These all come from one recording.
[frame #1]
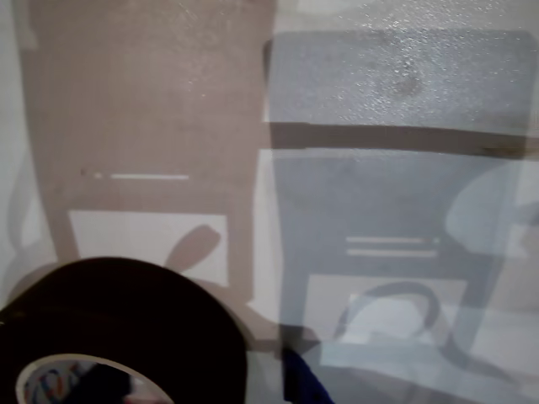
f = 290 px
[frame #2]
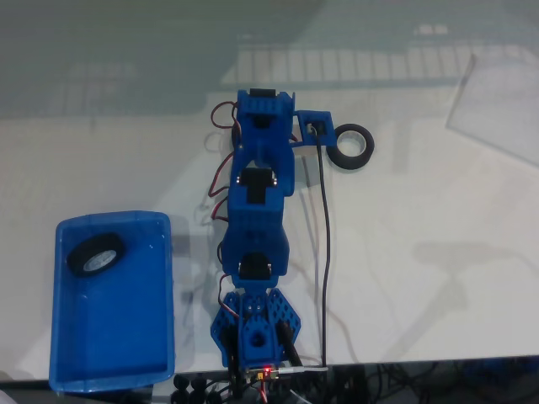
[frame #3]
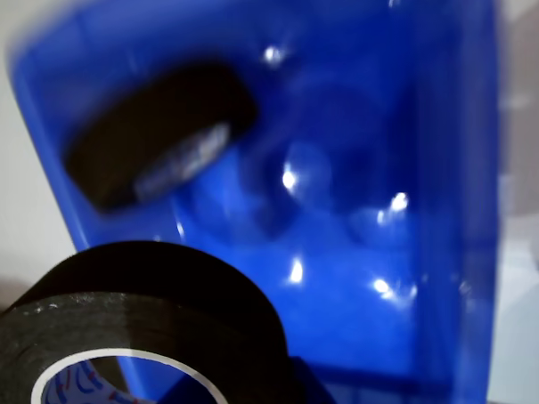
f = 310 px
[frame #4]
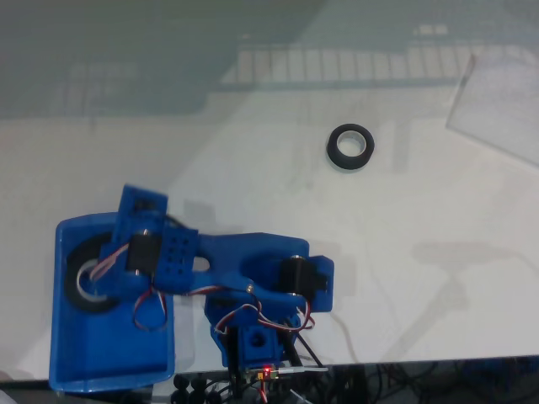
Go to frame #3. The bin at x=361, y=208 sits 16.3 cm from the camera.
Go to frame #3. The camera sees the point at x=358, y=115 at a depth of 14.8 cm.
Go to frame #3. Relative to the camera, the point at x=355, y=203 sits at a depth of 16.3 cm.
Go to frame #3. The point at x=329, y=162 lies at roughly 16.0 cm from the camera.
